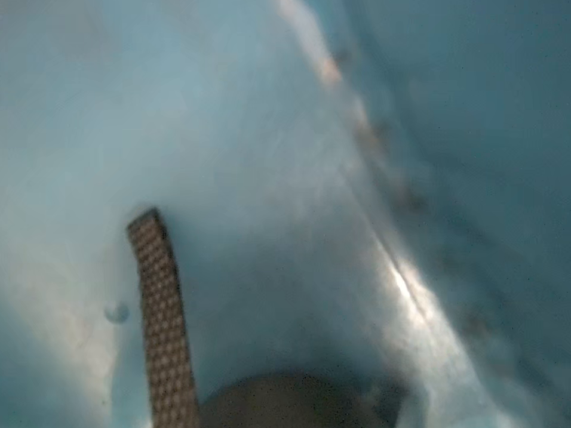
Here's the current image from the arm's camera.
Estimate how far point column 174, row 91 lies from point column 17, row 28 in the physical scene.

2.9 cm.

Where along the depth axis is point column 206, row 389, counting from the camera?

9.2 cm.

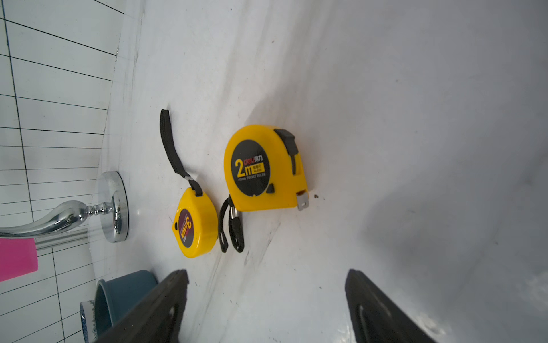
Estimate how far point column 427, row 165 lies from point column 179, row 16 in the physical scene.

27.2 cm.

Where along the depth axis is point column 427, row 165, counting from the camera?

9.0 cm.

